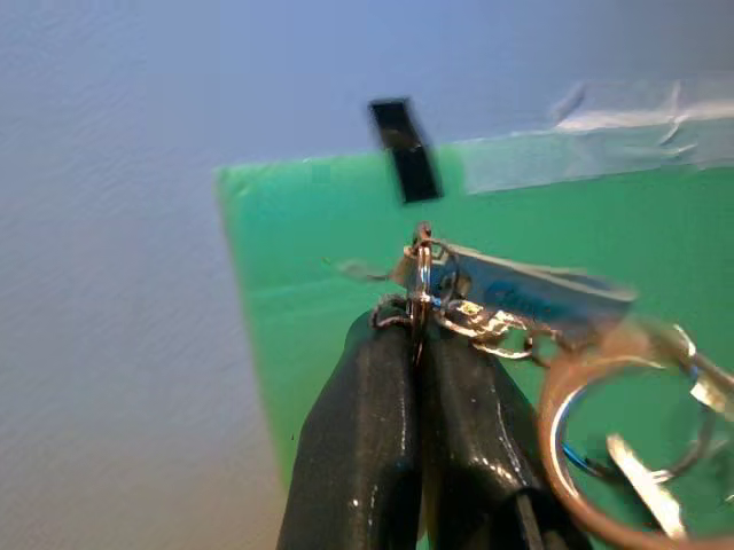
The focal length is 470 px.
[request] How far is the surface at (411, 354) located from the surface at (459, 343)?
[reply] The vector from the surface at (411, 354) to the surface at (459, 343) has a length of 0.8cm.
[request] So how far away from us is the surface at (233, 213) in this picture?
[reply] The z-distance from the camera to the surface at (233, 213) is 18.8cm.
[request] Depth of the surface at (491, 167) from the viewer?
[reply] From the viewpoint of this photo, the surface at (491, 167) is 23.9cm away.
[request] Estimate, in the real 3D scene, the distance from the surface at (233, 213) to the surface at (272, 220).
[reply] The direct distance between the surface at (233, 213) and the surface at (272, 220) works out to 1.6cm.
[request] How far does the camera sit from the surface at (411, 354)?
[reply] The camera is separated from the surface at (411, 354) by 7.8cm.
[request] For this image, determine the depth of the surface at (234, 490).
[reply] The surface at (234, 490) has a depth from the camera of 18.7cm.
